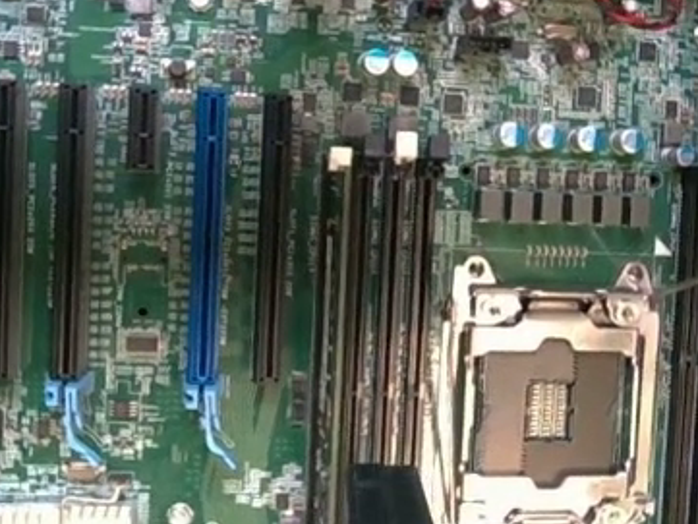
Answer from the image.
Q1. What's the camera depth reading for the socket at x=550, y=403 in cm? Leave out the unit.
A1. 26.4

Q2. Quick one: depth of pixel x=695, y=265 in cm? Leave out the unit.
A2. 26.4

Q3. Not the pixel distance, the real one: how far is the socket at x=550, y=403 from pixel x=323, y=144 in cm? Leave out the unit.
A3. 11.6

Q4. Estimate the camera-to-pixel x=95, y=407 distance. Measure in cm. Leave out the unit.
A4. 24.2

